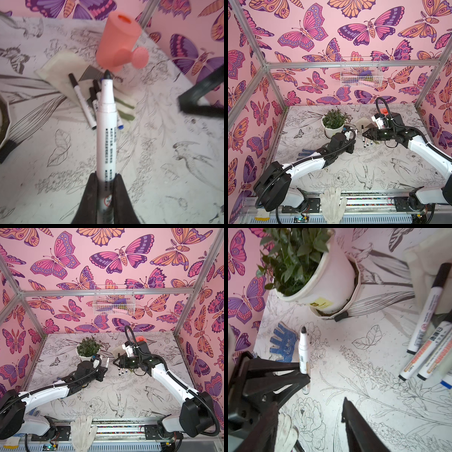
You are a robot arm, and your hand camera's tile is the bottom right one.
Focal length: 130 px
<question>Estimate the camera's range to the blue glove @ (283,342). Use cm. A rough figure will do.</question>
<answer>about 43 centimetres</answer>
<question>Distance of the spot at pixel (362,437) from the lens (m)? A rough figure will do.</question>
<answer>about 0.07 metres</answer>
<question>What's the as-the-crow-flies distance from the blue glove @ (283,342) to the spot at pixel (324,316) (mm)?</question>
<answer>about 193 millimetres</answer>
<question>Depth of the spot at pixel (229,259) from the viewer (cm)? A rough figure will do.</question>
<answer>about 45 centimetres</answer>
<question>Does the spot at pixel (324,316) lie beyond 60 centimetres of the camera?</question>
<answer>no</answer>
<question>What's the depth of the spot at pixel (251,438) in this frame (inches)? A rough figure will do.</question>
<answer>about 2 inches</answer>
